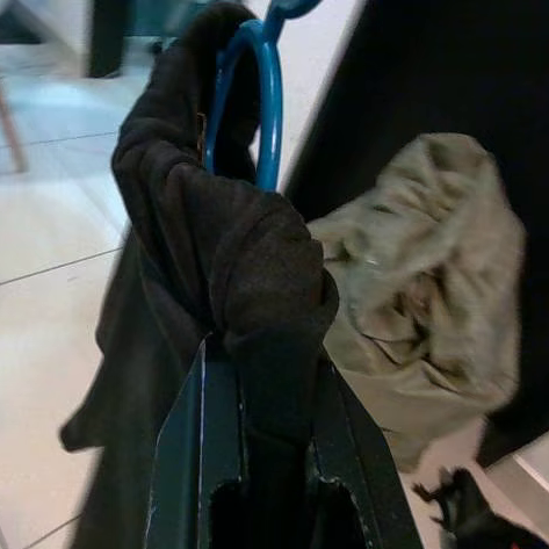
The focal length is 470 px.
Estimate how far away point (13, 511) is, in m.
0.76
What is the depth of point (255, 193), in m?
0.09
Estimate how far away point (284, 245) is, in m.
0.08
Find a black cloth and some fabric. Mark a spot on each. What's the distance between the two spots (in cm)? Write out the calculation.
Black cloth: at (222, 260), depth ≈ 8.5 cm
Fabric: at (423, 254), depth ≈ 76.4 cm
Gap in the image plane ≈ 33.5 cm
Depth gap = 76.4 − 8.5 = 67.9 cm
Distance = √(gap in the image plane² + depth gap²) = √(33.5² + 67.9²) = 75.7 cm
